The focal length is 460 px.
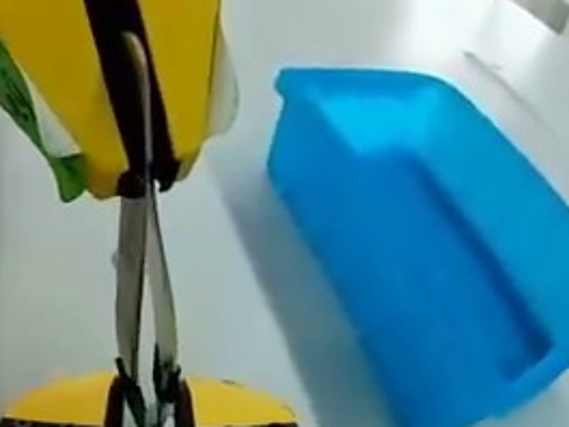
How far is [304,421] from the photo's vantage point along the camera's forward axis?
148mm

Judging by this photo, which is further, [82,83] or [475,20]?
[475,20]

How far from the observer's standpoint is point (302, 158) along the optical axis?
200 millimetres

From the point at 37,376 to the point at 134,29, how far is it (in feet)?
0.397

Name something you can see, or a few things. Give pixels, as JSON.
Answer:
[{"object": "tweezers", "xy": [145, 259]}]

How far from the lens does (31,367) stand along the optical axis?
128 millimetres

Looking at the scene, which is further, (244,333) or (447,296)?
(447,296)

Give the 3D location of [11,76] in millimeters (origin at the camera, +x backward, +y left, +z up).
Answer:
(-53, 37, 19)

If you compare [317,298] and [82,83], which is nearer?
[82,83]

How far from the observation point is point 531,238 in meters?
0.215

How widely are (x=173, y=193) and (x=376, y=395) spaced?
125 millimetres

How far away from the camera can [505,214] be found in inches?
8.99

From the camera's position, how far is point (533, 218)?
0.703 feet

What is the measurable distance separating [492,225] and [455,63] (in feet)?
0.905

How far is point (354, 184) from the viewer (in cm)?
17.1

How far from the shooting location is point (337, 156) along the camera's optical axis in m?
0.177

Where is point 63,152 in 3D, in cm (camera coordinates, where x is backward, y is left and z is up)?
(-5.4, 2.8, 0.8)
